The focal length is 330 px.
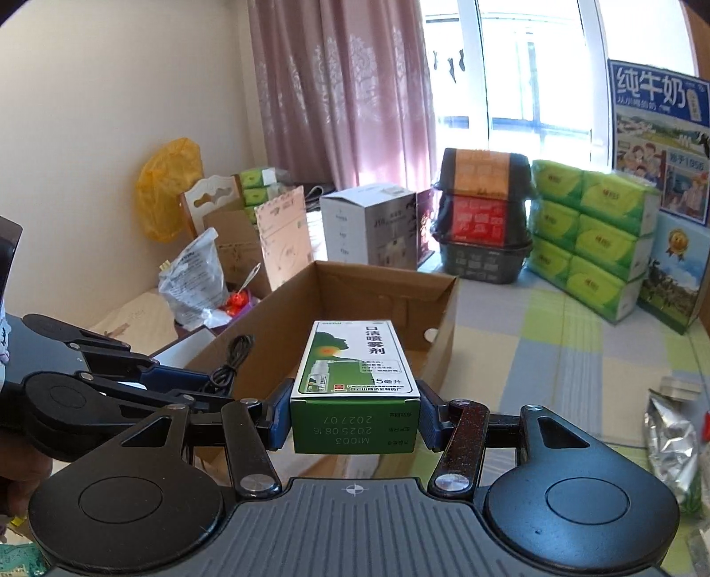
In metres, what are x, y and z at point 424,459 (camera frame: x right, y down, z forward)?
(0.075, 0.163, 0.325)

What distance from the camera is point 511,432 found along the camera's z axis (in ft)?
0.276

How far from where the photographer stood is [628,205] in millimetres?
376

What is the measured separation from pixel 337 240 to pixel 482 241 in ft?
0.902

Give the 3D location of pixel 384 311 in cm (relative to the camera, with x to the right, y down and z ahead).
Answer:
(4.3, 0.6, 47.2)

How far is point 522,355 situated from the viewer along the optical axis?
0.448 meters

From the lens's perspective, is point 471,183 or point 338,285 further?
point 471,183

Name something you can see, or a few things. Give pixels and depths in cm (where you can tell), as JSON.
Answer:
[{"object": "cable", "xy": [233, 355]}, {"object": "green box", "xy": [355, 363], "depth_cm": 13.8}, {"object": "carton", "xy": [439, 320]}]

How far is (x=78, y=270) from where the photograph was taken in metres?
1.127

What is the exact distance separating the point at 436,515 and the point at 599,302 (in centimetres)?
61.4

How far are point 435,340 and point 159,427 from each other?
0.258 meters

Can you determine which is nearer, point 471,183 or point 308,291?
point 308,291

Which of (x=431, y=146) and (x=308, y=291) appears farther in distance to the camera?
(x=431, y=146)

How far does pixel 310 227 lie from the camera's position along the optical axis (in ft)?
4.996

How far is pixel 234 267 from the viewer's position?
1234 millimetres

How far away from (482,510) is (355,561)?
26mm

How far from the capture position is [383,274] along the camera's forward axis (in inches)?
17.42

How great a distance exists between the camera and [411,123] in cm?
136.7
